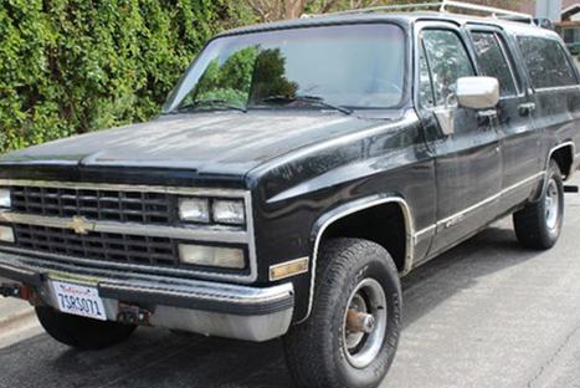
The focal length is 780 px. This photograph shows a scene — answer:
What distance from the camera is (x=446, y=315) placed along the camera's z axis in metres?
5.21

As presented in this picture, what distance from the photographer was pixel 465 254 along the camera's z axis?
6.85 m

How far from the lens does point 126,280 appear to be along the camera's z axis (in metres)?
3.60

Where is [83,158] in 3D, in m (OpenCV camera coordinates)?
(-1.01, -0.17, 3.83)

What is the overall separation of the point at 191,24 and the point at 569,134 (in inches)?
291

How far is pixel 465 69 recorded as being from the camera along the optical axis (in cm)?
529

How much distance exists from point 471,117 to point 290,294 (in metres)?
2.27

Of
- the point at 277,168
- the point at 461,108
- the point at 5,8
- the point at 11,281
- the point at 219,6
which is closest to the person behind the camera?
the point at 277,168

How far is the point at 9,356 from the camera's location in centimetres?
487

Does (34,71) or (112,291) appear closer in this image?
(112,291)

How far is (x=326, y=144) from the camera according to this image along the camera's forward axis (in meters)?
3.71

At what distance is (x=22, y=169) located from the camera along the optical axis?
4001mm

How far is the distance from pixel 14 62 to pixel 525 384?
7.60m

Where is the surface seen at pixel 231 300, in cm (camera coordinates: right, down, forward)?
(-25, 45, 327)

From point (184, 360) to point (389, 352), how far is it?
1292 millimetres

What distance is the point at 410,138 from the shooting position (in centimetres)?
434

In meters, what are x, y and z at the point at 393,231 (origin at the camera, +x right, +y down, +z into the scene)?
(0.58, 0.21, 4.33)

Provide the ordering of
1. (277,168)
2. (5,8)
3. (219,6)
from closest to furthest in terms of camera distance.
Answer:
1. (277,168)
2. (5,8)
3. (219,6)

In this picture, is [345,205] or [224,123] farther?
[224,123]

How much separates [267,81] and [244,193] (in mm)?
1783

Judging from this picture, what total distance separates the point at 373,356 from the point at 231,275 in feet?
3.43

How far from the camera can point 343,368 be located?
12.2ft

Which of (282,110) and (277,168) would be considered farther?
(282,110)
